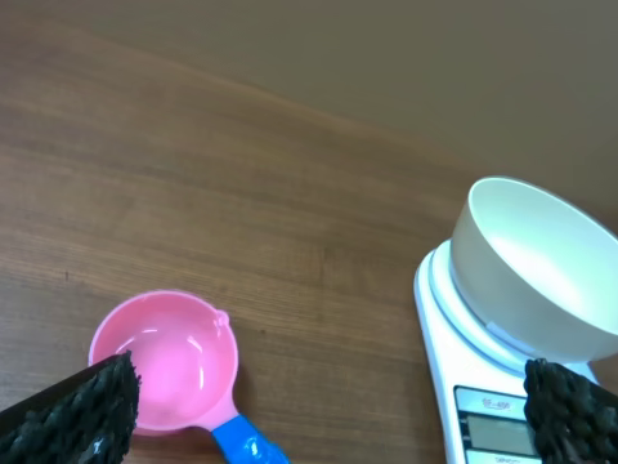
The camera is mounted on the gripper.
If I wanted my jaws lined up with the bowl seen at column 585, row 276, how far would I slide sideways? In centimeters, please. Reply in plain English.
The left-right offset of the bowl seen at column 585, row 276 with respect to the end effector is 21.8 cm right.
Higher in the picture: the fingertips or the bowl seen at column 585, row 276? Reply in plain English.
The bowl seen at column 585, row 276 is higher in the picture.
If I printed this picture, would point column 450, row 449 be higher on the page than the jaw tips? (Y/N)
N.
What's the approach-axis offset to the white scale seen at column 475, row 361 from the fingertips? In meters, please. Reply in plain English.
The white scale seen at column 475, row 361 lies ahead of the gripper tips, along the gripper axis, by 0.165 m.
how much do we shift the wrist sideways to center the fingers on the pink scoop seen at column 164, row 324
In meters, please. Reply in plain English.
I need to move sideways to line up with the pink scoop seen at column 164, row 324, and the move is 0.102 m left.
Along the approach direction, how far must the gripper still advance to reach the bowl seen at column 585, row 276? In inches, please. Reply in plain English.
The approach depth from the fingertips to the bowl seen at column 585, row 276 is about 9.7 in.
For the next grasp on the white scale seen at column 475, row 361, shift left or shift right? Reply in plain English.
The white scale seen at column 475, row 361 lies to the gripper's right.
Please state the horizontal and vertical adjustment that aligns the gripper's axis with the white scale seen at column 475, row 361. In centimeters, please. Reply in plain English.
Aligning the claw with the white scale seen at column 475, row 361 in the gripper frame takes 10.1 cm right and 15.0 cm down.
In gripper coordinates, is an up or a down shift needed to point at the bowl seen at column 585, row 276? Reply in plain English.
In the gripper frame, the vertical direction toward the bowl seen at column 585, row 276 is down.
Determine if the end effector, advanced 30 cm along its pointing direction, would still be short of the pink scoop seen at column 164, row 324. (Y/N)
N
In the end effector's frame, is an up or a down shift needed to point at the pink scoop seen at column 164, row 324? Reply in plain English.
For pointing at the pink scoop seen at column 164, row 324, the required vertical shift in the gripper frame is down.
